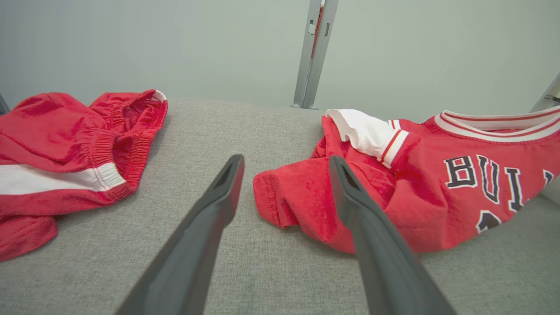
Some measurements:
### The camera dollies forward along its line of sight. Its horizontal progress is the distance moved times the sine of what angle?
50°

